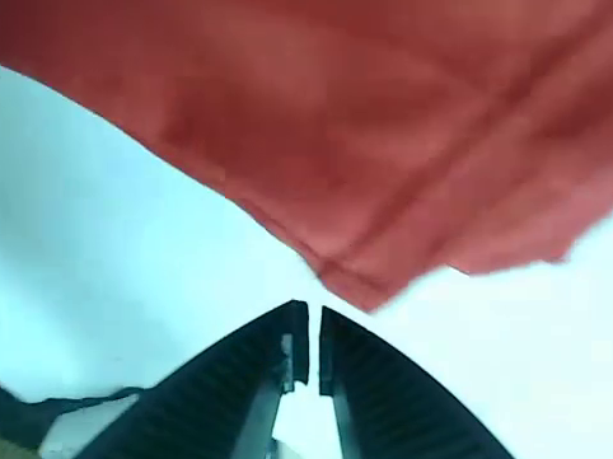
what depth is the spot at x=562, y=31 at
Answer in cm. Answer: I'd say 13 cm.
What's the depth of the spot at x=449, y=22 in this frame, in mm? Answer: 136 mm or so.
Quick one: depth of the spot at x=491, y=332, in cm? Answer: That's 19 cm.
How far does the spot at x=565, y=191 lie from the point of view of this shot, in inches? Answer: About 6 in from the camera.
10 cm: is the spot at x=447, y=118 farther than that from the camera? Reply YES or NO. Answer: YES
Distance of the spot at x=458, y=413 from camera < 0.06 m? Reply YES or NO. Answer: NO
